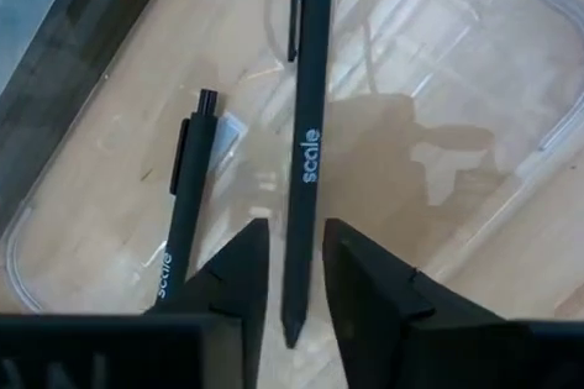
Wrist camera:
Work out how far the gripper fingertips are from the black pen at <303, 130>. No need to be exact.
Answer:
I'd put it at 0.05m.
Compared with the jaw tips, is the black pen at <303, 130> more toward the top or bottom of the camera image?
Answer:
The black pen at <303, 130> is nearer the top of the camera image than the jaw tips.
